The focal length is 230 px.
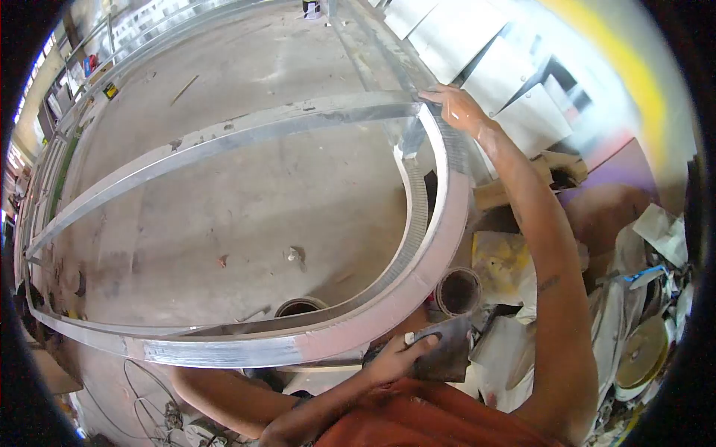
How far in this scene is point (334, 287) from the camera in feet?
2.60

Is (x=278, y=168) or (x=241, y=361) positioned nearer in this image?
(x=241, y=361)

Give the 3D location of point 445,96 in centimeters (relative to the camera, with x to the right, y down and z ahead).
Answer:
(17.2, -22.4, 37.0)

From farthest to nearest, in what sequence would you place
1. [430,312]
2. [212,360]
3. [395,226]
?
[395,226] > [430,312] > [212,360]

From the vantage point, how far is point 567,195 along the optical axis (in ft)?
2.12

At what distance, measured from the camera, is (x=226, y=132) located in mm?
391

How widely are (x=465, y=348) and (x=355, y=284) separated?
0.56 m

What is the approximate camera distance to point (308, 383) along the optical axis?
0.67 metres

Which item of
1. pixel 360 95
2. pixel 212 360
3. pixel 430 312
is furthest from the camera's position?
pixel 430 312

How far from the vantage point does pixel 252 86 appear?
1095mm

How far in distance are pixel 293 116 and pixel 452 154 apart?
0.32 metres

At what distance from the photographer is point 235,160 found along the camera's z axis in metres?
0.90

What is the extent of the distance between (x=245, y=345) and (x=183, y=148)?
15.81 inches

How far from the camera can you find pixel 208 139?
0.38 metres

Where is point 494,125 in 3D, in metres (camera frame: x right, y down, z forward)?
(0.253, -0.161, 0.335)

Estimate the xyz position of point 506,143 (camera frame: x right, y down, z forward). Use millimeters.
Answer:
(257, -120, 312)

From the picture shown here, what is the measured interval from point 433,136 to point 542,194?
26.7 cm

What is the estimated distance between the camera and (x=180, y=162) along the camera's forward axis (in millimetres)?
387

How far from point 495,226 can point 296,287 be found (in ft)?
2.75

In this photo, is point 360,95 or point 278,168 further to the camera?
point 278,168

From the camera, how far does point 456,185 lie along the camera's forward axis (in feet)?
1.24

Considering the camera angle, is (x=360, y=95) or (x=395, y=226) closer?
(x=360, y=95)

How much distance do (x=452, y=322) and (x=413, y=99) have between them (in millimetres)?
448
